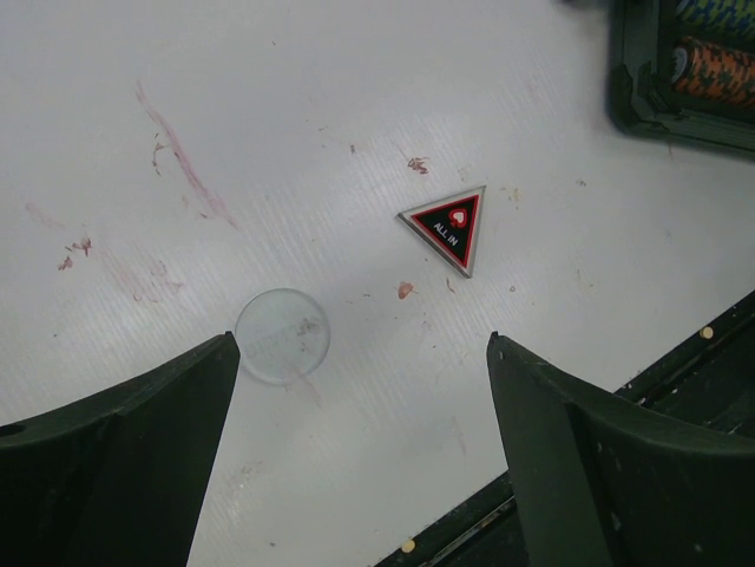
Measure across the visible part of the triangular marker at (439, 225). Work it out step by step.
Actual size ≈ 5.5 cm
Edges: (404, 221), (476, 231)
Size in the image = √((476 - 404)² + (231 - 221)²) = 73 px
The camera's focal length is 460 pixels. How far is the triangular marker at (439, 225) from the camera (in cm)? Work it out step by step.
Depth = focal length · actual size / size in the image = 460 · 5.5 / 73 = 34.7 cm
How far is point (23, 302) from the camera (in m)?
0.277
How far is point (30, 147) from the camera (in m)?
0.280
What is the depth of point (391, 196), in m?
0.332
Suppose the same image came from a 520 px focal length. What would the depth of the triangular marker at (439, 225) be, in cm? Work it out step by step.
Depth = focal length · actual size / size in the image = 520 · 5.5 / 73 = 39.2 cm
